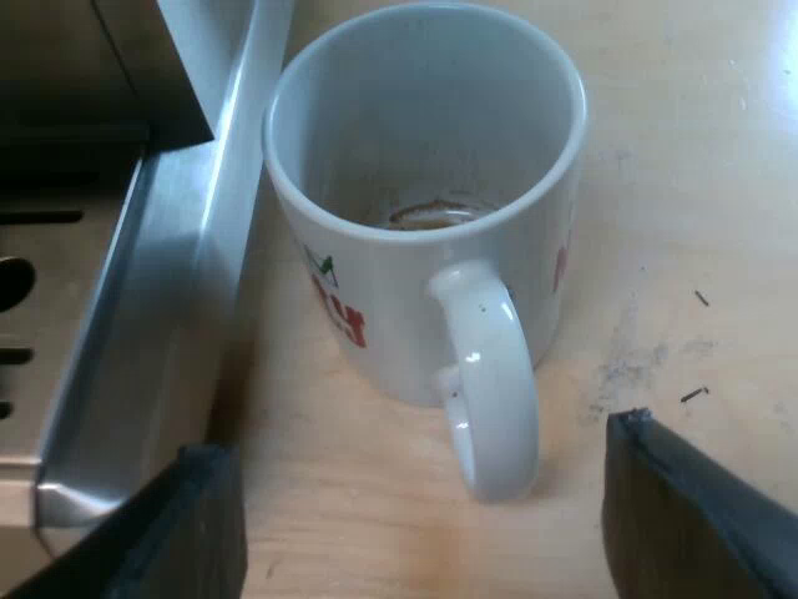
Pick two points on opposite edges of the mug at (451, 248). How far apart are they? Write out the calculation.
Real size ≈ 7.9 cm
Opposite edges: (292, 227), (565, 264)
Apparent size = √((565 − 292)² + (264 − 227)²) = 275 px
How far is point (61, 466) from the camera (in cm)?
19.6
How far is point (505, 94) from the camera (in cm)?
22.6
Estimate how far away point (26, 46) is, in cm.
23.1
